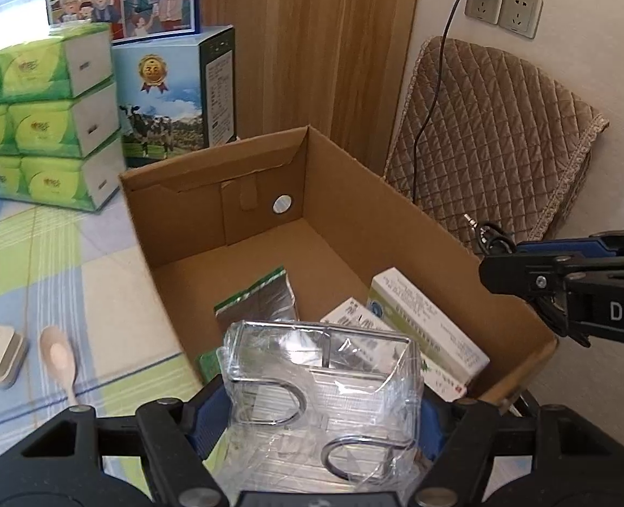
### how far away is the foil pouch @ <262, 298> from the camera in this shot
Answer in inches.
14.2 in

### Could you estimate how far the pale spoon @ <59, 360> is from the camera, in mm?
332 mm

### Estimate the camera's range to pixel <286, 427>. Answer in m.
0.125 m

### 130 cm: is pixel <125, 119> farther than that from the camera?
Nope

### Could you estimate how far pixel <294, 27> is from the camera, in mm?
690 mm

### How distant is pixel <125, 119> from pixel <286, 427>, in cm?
56.0 cm

